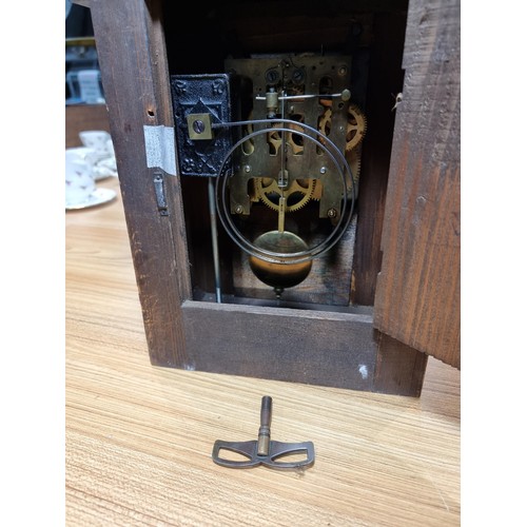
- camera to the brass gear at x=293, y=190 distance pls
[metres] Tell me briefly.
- The camera sees the brass gear at x=293, y=190 at a depth of 0.493 m.
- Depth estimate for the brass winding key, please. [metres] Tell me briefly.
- The brass winding key is at a depth of 0.417 m.
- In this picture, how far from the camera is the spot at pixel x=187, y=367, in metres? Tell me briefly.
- Measured from the camera, the spot at pixel x=187, y=367 is 0.494 m away.
